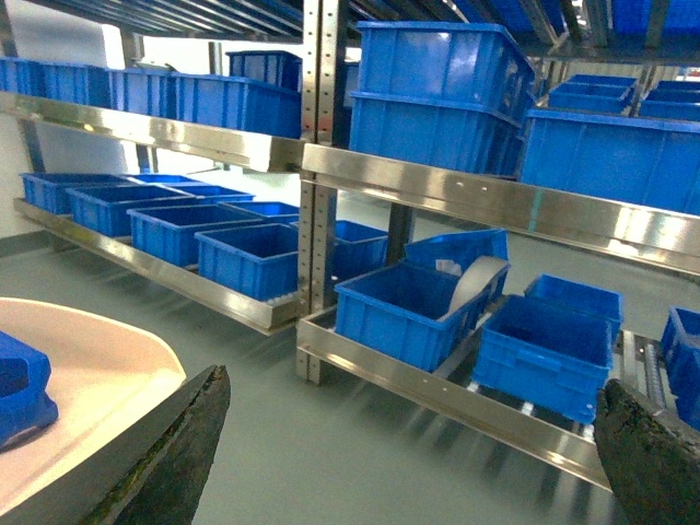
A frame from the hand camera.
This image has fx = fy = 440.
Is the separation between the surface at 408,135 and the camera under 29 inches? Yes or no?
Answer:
no
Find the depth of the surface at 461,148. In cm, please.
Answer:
It's about 99.3 centimetres away.
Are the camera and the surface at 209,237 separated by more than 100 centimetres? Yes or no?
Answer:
yes
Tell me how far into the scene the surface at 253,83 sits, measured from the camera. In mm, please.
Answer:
1273 millimetres or so.
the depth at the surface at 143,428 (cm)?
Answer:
The depth is 7.9 centimetres.
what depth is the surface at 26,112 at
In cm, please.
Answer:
Roughly 206.1 centimetres from the viewpoint.
